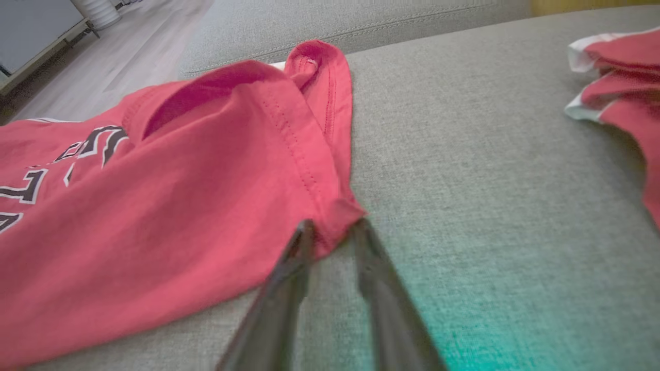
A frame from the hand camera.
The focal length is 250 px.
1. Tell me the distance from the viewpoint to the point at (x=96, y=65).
Around 162cm.
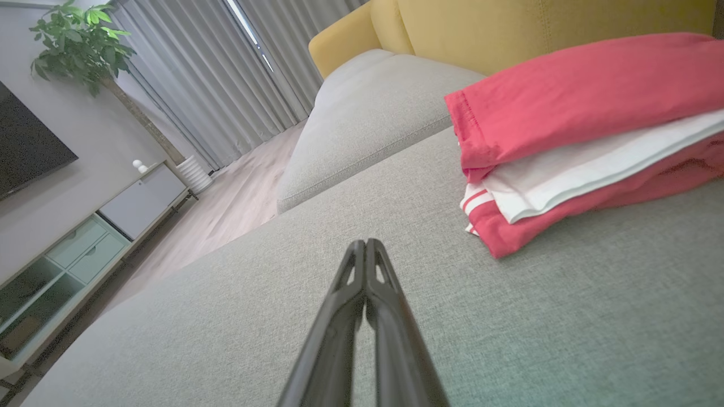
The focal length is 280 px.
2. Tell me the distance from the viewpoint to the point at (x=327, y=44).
Around 243cm.
